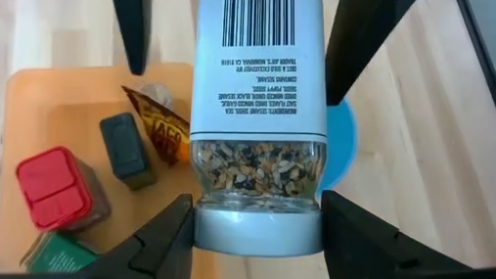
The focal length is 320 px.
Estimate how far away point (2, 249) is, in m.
0.321
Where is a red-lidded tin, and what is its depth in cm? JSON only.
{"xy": [60, 185], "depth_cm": 26.7}
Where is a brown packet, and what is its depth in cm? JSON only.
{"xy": [166, 126], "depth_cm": 30.0}
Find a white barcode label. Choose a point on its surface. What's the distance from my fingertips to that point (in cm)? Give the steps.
Where the fingertips would meet: at (254, 206), depth ~ 11.0 cm
White barcode label: at (259, 10), depth ~ 10.4 cm
Ahead = object depth - fingertip depth = 10.4 - 11.0 = -0.6 cm
Right of the fingertips ~ 0.1 cm
Down from the fingertips ~ -6.5 cm
Straight-line distance = sqrt(ahead**2 + right**2 + down**2) = sqrt((-0.6)**2 + 0.1**2 + (-6.5)**2) = 6.5 cm
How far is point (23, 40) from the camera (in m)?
0.387
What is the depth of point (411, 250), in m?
0.066
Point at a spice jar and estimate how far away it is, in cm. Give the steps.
Pixel: (257, 129)
Opposite edges: (192, 114), (325, 114)
Apparent span = 325 - 192 = 133 px
Physical span ~ 4.1 cm
Depth = focal length * physical span / apparent span = 320 * 4.1 / 133 = 9.9 cm
